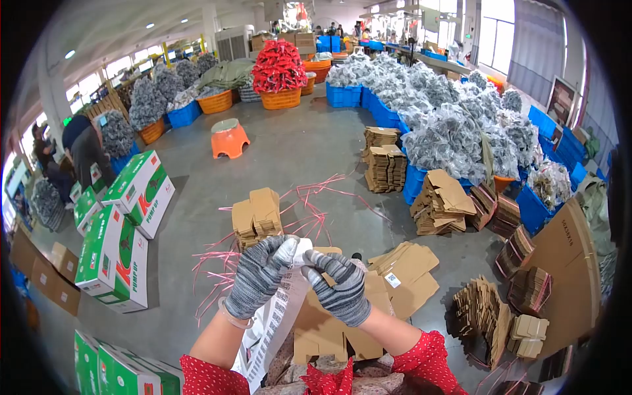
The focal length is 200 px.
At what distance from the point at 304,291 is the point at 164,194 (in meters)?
1.470

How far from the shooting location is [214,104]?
2.254 metres

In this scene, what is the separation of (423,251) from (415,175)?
1.549 ft

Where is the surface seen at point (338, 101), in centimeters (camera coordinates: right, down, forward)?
(28.3, -111.9, 222.1)

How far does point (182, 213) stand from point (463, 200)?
1.801 meters

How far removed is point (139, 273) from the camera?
2.657 feet

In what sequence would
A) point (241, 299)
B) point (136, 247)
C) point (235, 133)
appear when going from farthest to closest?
point (235, 133) → point (136, 247) → point (241, 299)

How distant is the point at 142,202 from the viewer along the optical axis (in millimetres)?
1001

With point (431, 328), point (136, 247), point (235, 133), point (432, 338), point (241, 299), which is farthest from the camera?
point (235, 133)

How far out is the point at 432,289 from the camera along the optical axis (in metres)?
0.691

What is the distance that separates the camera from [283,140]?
183.3 cm

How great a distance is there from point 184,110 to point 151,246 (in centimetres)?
197.3

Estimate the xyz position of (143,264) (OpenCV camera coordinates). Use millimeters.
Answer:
(-1093, 441, 904)

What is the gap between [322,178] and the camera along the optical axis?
144.8 cm

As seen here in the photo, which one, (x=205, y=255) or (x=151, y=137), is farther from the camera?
(x=151, y=137)

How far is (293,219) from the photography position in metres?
1.206

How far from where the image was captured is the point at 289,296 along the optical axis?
1.190ft

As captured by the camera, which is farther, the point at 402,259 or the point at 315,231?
the point at 315,231

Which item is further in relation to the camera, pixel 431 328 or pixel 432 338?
pixel 431 328

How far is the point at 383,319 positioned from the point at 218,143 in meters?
1.765

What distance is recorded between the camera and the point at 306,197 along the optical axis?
131.2cm

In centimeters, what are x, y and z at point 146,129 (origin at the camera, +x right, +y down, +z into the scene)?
(-214.8, -85.6, 183.9)

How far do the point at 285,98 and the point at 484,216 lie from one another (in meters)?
2.317
